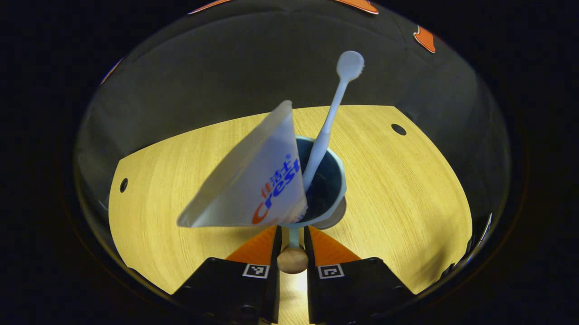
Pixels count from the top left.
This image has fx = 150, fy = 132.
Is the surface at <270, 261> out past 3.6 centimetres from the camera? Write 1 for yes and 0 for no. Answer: 1
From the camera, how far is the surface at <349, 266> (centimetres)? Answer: Approximately 5.6 centimetres.
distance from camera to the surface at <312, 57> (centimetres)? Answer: The surface at <312, 57> sits about 19.5 centimetres away.
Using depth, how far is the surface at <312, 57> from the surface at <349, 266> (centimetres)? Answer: I'd say 32.4 centimetres.
